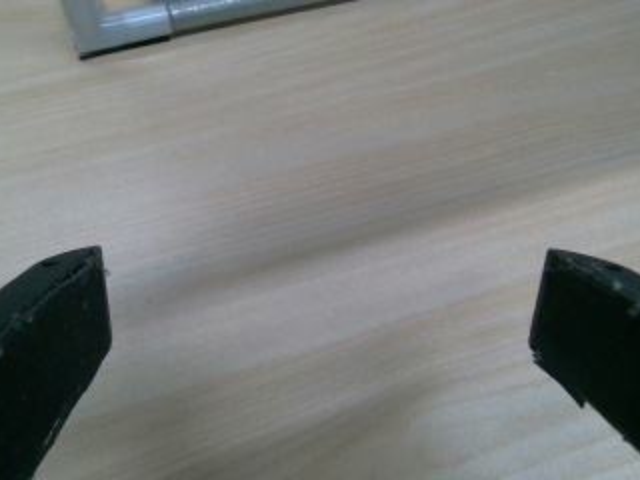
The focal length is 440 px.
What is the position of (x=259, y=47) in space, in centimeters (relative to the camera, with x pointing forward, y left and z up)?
(17.1, 2.5, 7.7)

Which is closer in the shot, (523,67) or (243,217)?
(243,217)

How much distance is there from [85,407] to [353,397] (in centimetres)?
7.3

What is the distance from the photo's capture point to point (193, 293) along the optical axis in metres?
0.127

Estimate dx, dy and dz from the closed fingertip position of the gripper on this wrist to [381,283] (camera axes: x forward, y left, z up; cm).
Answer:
(2.3, -2.0, -0.6)

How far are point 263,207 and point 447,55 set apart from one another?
10.3cm

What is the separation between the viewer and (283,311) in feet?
0.422

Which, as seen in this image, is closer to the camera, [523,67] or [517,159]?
[517,159]

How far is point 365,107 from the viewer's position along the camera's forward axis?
0.165m

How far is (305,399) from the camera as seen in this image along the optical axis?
11.9 centimetres

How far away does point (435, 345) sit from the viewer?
13.1cm

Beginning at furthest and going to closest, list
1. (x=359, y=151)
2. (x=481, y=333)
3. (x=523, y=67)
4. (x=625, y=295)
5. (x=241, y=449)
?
(x=523, y=67) > (x=359, y=151) > (x=481, y=333) > (x=241, y=449) > (x=625, y=295)

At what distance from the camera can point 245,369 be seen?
0.395 ft

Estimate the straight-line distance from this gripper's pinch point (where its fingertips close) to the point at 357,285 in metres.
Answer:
0.025

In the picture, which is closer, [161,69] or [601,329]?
[601,329]

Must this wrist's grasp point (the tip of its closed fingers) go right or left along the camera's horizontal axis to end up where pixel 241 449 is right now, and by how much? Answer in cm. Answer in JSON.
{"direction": "left", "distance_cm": 2.0}

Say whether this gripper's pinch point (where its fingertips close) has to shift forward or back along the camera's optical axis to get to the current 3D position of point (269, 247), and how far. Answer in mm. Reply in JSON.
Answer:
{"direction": "forward", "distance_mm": 23}

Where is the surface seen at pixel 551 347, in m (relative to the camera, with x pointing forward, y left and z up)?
(0.088, -0.045, -0.021)

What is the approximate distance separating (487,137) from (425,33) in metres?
0.055

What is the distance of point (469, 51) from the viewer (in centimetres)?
18.4

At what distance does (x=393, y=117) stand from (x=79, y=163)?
11.3 centimetres

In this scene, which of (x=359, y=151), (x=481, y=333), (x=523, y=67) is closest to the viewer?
(x=481, y=333)

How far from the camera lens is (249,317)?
0.127 m

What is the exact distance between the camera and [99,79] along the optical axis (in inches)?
6.11

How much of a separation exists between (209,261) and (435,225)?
0.245 ft

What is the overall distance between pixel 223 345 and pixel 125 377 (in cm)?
2.8

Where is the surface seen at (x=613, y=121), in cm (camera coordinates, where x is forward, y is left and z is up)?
(17.7, -11.2, 4.6)
